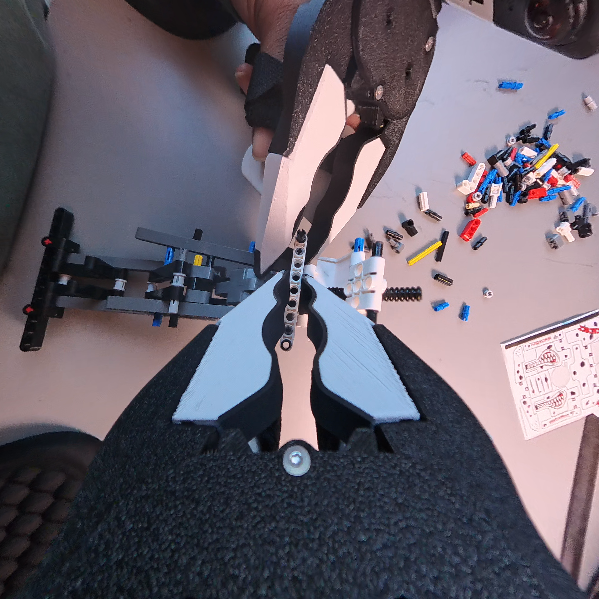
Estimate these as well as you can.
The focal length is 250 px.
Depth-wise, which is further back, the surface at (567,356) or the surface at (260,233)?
surface at (567,356)
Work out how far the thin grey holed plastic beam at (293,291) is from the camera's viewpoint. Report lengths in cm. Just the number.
13.2
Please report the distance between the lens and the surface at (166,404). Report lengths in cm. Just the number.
6.7
